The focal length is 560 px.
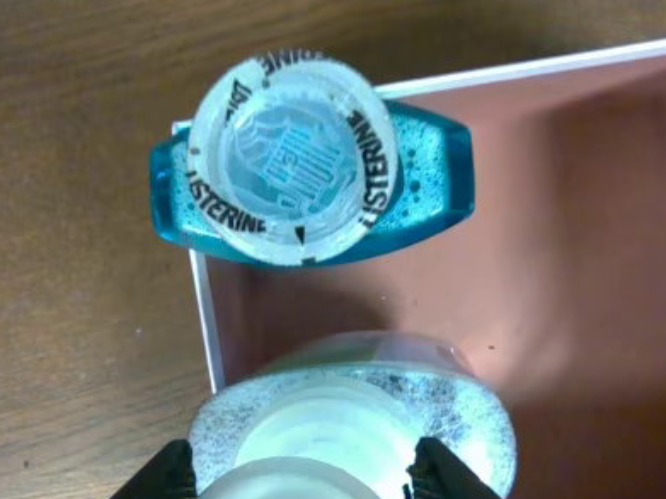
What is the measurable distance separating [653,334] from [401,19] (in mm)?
183

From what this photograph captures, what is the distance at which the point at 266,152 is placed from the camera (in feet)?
0.262

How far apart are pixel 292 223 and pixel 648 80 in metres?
0.188

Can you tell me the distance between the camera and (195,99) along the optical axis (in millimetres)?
257

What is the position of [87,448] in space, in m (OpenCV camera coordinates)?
(-0.120, 0.098, 0.262)

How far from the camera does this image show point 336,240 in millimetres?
81

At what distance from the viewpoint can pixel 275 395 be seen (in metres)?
0.121

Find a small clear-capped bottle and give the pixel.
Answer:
(350,416)

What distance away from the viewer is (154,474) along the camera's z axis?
0.076 meters

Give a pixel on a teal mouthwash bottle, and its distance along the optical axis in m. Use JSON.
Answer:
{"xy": [307, 166], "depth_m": 0.080}

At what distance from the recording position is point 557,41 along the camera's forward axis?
0.832ft

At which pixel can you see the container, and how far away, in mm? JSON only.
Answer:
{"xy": [581, 67], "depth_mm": 167}

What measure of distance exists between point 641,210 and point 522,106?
0.253 feet

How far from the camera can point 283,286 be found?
258mm

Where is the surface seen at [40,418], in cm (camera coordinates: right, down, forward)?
(-14.4, 8.3, 26.2)

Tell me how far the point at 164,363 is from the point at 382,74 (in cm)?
16.9

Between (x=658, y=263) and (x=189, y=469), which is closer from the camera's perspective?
(x=189, y=469)

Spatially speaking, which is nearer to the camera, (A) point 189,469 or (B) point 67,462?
(A) point 189,469

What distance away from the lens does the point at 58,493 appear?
26.2cm
